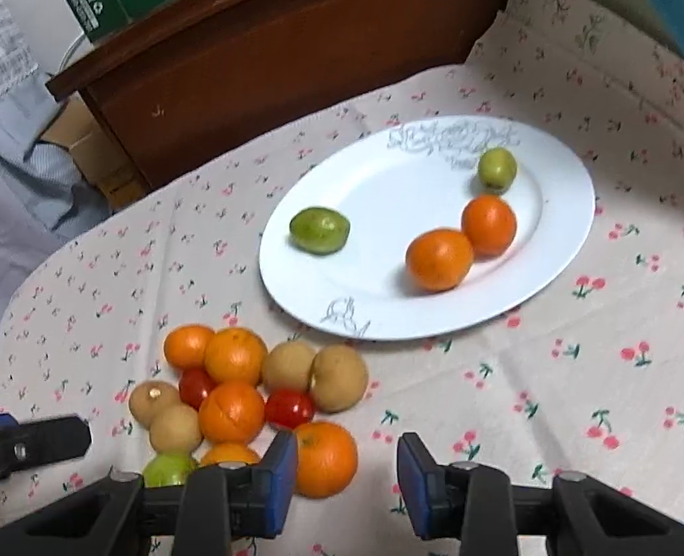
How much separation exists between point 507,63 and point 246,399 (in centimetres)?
35.9

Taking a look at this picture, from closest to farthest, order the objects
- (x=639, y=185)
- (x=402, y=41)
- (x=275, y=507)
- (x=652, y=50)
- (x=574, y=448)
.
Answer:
(x=275, y=507), (x=574, y=448), (x=652, y=50), (x=639, y=185), (x=402, y=41)

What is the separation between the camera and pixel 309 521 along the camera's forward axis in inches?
7.27

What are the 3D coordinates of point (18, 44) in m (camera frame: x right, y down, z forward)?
(-0.522, -0.398, 0.616)

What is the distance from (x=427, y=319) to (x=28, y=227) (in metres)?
0.631

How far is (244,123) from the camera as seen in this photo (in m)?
0.494

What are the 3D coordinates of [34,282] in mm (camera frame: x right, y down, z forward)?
(-333, -2, 462)

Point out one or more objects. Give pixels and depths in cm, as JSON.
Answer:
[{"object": "white plate", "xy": [396, 306], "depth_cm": 24.3}, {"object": "cherry-print tablecloth", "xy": [682, 346], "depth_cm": 17.6}]

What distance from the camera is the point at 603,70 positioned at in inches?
11.20

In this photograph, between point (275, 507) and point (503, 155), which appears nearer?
point (275, 507)

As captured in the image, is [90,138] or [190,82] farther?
[90,138]

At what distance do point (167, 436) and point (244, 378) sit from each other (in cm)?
4.8

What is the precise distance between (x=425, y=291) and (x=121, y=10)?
0.391 m

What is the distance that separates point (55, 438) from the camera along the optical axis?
0.171 m

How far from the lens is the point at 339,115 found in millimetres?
443

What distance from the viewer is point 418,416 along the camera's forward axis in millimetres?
202

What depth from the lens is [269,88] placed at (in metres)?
0.468

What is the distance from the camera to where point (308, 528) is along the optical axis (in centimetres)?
18.3
